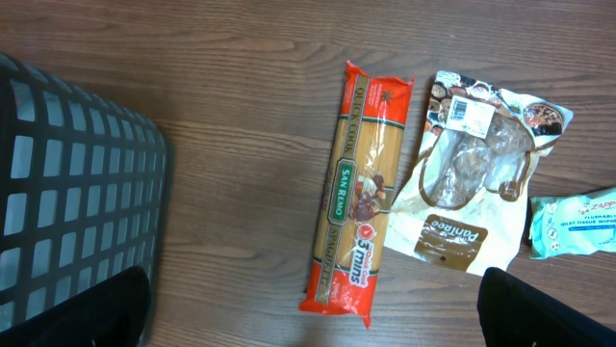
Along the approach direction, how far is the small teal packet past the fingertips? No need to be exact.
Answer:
About 9 in.
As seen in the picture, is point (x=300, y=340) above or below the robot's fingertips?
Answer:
Below.
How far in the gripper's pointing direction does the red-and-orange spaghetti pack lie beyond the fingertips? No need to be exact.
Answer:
About 10 in.
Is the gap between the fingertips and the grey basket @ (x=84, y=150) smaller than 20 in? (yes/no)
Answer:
Yes.
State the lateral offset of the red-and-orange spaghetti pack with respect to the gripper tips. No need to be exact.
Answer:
Right by 2 in.
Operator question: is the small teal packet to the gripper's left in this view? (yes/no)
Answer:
No.
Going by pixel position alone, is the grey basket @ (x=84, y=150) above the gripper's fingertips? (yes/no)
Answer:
Yes.
